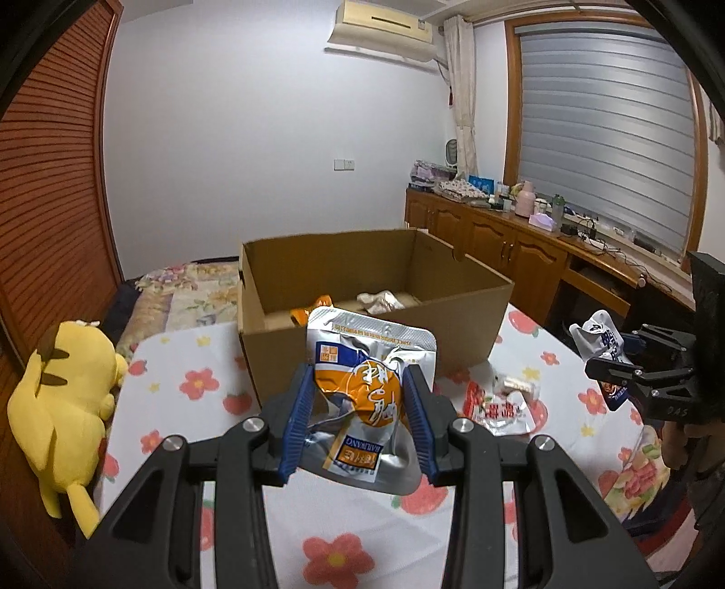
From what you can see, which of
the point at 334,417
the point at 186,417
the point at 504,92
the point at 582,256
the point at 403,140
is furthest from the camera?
the point at 403,140

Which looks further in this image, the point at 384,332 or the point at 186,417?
the point at 186,417

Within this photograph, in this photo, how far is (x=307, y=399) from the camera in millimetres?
96

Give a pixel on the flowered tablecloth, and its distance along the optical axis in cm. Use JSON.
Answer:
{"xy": [181, 363], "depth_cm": 31.9}

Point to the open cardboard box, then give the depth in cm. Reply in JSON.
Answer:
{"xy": [453, 325], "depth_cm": 28.2}

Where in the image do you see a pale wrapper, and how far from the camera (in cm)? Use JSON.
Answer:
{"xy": [381, 301], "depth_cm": 44.7}

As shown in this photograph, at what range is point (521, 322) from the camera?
44.7 centimetres

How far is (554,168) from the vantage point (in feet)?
4.496

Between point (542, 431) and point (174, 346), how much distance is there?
50.7 centimetres

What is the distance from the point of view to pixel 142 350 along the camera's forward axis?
0.327m

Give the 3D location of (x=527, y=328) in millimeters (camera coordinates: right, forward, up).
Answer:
(296, 431, -49)

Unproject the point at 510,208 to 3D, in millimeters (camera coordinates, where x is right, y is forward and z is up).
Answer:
(1030, 1641, 635)

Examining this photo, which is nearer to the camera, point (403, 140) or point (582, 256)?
point (582, 256)

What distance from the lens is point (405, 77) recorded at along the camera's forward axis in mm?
1745

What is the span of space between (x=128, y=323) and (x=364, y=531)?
92.3 centimetres

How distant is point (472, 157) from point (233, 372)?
2.234 metres

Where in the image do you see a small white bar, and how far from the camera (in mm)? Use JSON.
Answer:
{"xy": [517, 385], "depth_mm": 298}

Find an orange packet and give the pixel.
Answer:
(313, 308)

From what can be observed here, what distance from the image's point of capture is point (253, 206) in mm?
1866

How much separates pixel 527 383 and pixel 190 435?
39.8cm

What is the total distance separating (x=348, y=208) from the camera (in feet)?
7.177

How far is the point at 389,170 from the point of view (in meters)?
2.141

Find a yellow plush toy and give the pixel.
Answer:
[64, 399]
